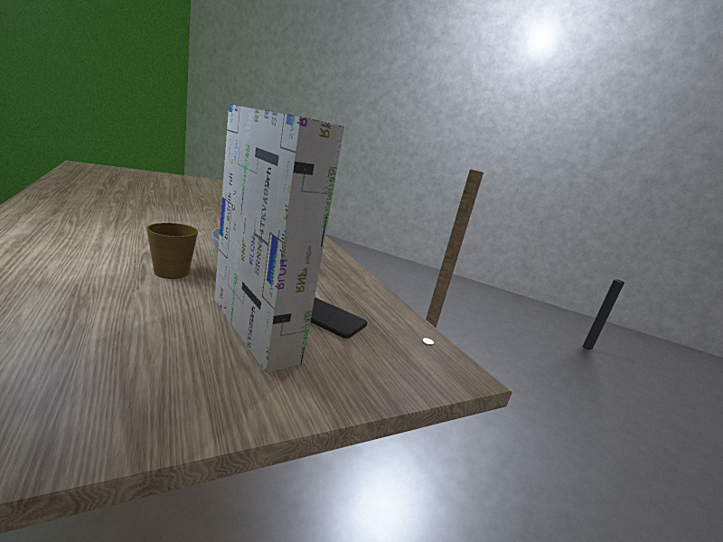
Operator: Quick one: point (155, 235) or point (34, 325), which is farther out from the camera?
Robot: Point (155, 235).
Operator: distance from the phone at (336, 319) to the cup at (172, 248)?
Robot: About 12.2 inches.
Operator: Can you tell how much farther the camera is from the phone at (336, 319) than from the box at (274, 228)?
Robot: About 7.9 inches.
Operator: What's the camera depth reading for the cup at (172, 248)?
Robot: About 24.9 inches.
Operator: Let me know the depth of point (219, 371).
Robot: About 17.8 inches.
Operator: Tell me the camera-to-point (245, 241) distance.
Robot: About 19.5 inches.
